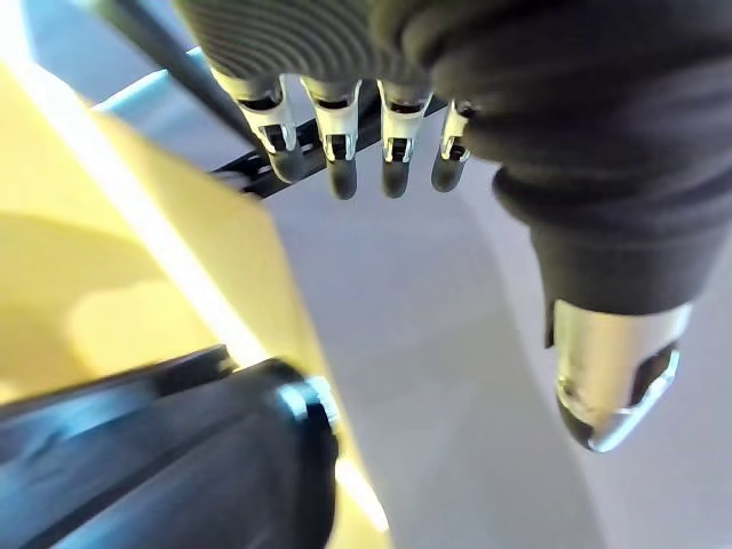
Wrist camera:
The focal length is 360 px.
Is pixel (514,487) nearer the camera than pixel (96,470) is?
nope
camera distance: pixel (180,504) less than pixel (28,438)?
nope
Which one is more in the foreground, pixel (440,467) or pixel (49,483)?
pixel (49,483)
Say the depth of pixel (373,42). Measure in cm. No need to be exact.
7
